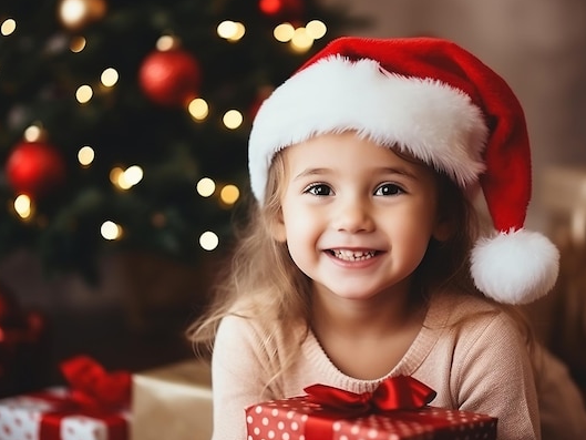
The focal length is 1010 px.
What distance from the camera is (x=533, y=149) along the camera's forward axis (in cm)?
329

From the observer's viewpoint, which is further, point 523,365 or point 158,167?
point 158,167

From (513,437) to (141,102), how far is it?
4.27ft

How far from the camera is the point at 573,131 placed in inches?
125

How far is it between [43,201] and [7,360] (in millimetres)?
357

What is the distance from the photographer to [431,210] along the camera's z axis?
1.34 m

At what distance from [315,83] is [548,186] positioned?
1421 millimetres

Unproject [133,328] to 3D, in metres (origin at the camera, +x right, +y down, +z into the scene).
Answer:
(-0.44, 0.30, 2.78)

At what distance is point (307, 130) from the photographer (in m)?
1.29

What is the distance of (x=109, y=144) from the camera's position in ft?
7.79

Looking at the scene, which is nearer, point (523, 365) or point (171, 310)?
point (523, 365)

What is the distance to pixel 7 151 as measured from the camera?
7.68 ft

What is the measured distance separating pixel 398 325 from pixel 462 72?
0.36m

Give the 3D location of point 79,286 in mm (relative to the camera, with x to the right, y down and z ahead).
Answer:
(-636, 198, 3024)

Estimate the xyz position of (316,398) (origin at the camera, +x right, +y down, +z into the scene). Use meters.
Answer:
(0.03, 0.21, 1.19)

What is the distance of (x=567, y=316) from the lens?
2.49 m

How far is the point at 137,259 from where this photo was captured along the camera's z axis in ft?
9.04

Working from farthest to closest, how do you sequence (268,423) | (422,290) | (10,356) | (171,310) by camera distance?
(171,310) > (10,356) > (422,290) > (268,423)

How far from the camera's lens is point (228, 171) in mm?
2356

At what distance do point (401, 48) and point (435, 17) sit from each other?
2126 millimetres

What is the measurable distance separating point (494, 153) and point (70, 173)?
1.26m

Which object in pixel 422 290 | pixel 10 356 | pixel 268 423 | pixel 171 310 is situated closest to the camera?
pixel 268 423
